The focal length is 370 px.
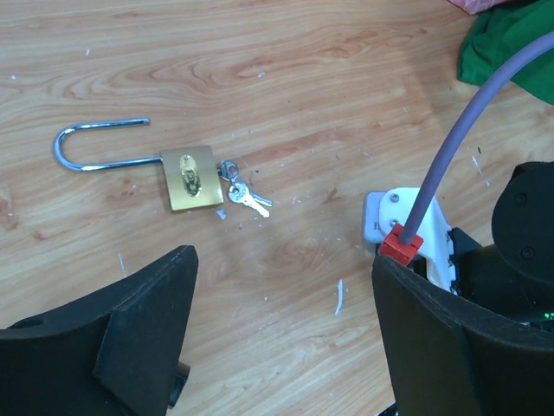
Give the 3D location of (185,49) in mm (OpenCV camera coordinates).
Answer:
(-92, -159, 377)

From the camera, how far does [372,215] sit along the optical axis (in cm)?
23.8

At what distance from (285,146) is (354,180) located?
0.083 m

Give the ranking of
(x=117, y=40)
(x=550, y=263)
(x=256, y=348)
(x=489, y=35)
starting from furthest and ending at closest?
1. (x=489, y=35)
2. (x=117, y=40)
3. (x=256, y=348)
4. (x=550, y=263)

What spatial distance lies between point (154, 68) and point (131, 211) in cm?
14.3

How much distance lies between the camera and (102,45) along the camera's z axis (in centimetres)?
35.1

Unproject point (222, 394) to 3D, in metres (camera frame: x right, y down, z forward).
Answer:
(-0.044, 0.151, 0.300)

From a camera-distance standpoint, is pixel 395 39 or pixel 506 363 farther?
pixel 395 39

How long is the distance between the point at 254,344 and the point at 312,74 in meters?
0.292

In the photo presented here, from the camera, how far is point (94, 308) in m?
0.084

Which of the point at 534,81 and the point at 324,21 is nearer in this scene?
the point at 534,81

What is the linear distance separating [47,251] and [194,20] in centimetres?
26.6

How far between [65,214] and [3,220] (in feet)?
0.138

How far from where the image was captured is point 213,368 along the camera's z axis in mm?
304

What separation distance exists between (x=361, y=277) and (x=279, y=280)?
8.6 cm

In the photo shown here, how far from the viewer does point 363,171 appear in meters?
0.406

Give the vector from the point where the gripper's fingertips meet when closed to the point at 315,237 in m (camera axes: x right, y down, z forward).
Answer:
(0.035, 0.009, 0.216)

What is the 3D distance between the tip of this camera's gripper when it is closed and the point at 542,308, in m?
0.183

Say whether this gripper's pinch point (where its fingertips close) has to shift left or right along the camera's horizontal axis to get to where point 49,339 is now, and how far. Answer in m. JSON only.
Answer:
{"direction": "left", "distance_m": 0.038}

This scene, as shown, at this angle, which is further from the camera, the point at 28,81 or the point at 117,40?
the point at 117,40

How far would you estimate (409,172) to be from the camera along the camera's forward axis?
0.426m

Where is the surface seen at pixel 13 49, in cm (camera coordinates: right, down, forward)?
(-22.7, -13.6, 32.4)

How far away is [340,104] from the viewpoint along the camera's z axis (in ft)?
1.381

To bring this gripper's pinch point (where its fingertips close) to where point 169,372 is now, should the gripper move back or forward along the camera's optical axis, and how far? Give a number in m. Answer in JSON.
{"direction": "back", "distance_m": 0.031}

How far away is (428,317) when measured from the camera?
88 mm

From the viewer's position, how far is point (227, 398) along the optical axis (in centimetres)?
30.1

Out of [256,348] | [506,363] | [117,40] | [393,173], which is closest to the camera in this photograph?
[506,363]
